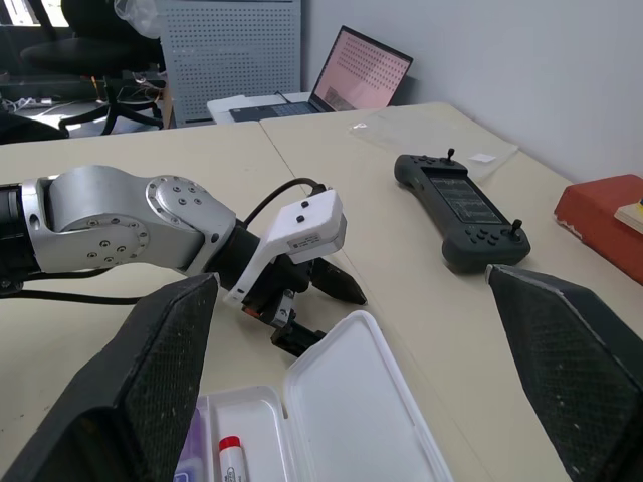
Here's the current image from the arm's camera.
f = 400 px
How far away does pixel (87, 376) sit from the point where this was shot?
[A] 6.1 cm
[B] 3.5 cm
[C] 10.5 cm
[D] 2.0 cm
A
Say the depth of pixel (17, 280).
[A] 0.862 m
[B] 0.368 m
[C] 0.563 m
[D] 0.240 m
D
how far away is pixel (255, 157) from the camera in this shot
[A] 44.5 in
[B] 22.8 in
B
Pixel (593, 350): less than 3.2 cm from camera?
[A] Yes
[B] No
B
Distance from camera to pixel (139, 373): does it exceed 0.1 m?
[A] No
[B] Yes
A
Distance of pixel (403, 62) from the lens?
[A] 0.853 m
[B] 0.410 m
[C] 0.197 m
A
